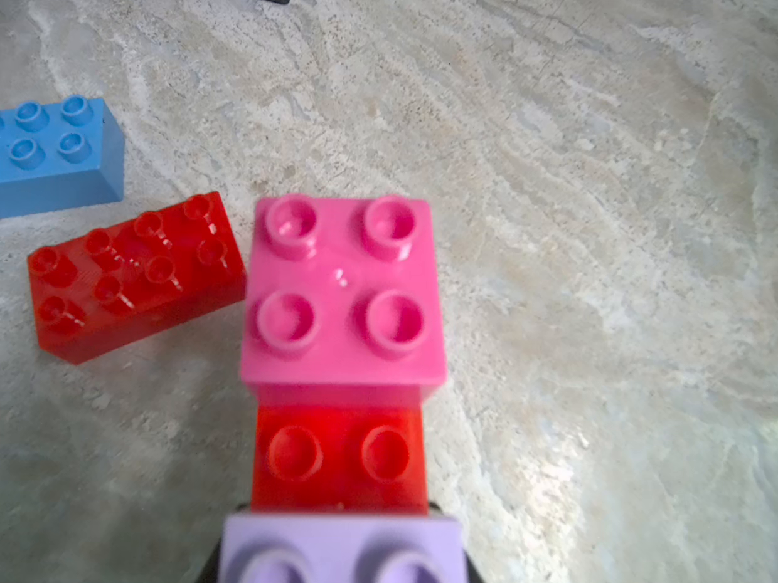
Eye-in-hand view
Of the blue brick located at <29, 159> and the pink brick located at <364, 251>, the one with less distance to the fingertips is the pink brick.
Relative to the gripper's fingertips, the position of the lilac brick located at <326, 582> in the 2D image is lower.
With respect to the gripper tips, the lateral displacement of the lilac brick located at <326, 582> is 1 millimeter left.
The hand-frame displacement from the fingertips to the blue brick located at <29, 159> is 4.0 inches to the left, 2.3 inches up and 3.3 inches forward.
